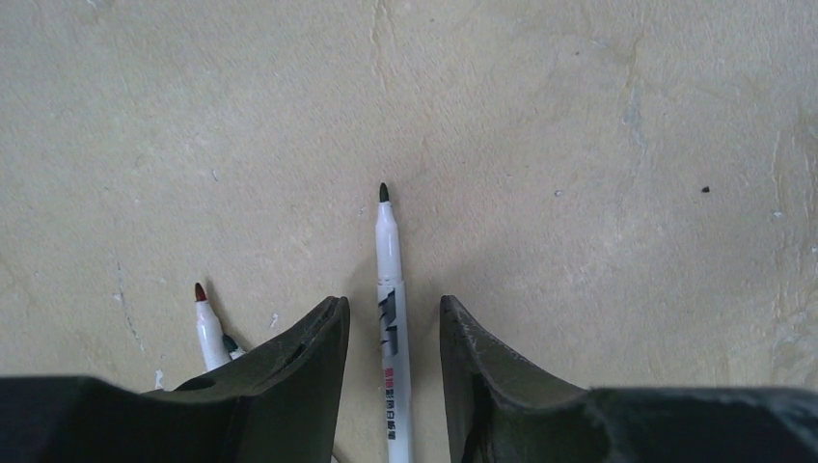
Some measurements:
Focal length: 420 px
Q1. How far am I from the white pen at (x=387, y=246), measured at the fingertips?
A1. 2.0 cm

